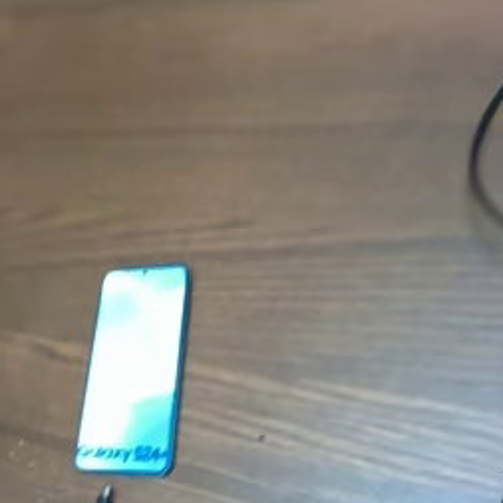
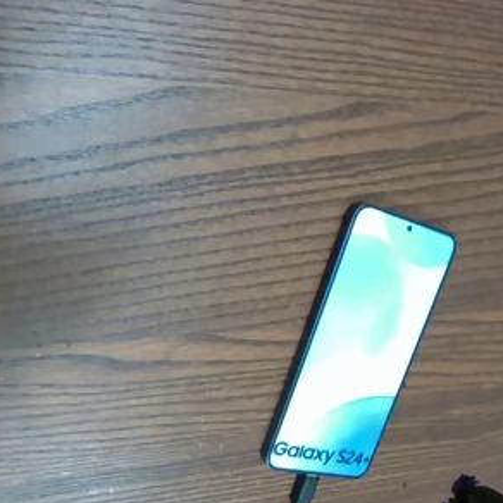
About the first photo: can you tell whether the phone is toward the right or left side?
left
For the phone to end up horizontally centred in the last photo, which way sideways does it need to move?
left
